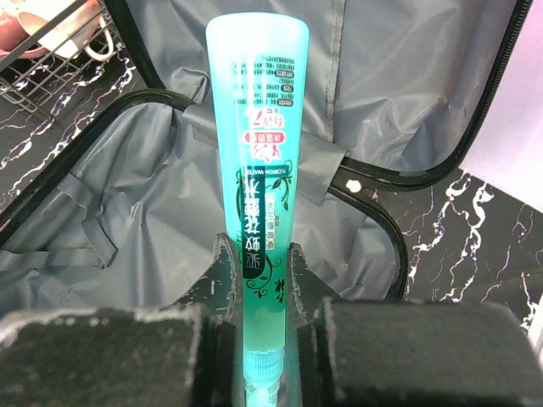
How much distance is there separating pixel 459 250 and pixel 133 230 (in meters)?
0.448

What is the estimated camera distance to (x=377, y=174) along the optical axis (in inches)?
13.73

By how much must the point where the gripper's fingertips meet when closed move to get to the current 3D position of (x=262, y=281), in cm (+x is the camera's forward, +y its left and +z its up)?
(-1.8, 0.3, -1.0)

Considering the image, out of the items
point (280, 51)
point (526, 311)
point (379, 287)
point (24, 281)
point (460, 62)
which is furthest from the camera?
point (526, 311)

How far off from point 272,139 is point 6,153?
1.921ft

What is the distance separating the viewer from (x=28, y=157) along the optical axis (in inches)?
20.29

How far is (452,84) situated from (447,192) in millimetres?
231

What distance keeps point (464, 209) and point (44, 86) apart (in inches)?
27.74

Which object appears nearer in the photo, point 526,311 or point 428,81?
point 428,81

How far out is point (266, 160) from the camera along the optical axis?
0.393 ft

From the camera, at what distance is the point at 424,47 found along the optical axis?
1.086ft

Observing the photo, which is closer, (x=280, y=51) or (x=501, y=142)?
(x=280, y=51)

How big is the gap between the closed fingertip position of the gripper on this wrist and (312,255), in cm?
30.8

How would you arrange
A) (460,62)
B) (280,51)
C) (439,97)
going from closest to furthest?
(280,51) → (460,62) → (439,97)

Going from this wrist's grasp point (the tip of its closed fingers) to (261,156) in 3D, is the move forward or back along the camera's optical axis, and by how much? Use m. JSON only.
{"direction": "back", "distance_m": 0.030}

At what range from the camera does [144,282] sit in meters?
0.424

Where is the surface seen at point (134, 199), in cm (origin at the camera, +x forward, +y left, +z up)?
(45.8, 19.4, 1.0)

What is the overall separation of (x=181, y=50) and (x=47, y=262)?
1.097ft

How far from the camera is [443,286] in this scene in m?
0.445

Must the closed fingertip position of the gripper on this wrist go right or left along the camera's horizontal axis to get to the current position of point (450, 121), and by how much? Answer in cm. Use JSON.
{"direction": "right", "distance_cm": 15.3}

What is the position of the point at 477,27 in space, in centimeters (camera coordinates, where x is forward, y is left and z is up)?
(23.7, -14.6, 13.0)

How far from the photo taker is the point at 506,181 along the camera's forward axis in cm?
47.1

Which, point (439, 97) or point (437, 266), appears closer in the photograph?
point (439, 97)

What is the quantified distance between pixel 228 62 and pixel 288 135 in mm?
32

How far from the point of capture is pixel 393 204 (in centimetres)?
48.5

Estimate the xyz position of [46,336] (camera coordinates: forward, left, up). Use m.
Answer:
(0.033, 0.023, -0.013)

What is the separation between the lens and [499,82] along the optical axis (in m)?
0.212
